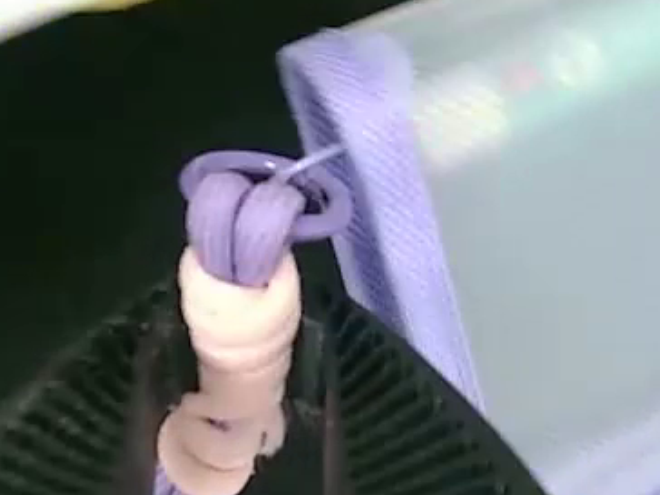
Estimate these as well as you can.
Q: How far is pixel <477, 423> to the lilac translucent pouch at <624, 187>? (Unit: centimeters)
A: Roughly 14.6 centimeters
Q: Give the depth of the lilac translucent pouch at <624, 187> relative to the camera. (Unit: centimeters)
A: Roughly 22.9 centimeters
Q: How far off is pixel <155, 24> from pixel <24, 162>? (Unit: centimeters)
A: Roughly 5.1 centimeters
Q: Who is nearer to the camera, pixel <19, 102> or pixel <477, 423>?
A: Pixel <477, 423>
Q: Work out how far pixel <24, 162> is from the camera's viewpoint. (Unit: centimeters)
A: Roughly 21.6 centimeters
Q: Guess how far pixel <503, 131> is from the lens. (Unit: centimeters)
A: Roughly 22.1 centimeters
Q: At what distance from the camera does pixel <48, 178> appear? (Unit: centimeters)
A: Roughly 21.8 centimeters
Q: Depth to pixel <155, 24>, please. (Unit: centimeters)
A: Roughly 20.6 centimeters
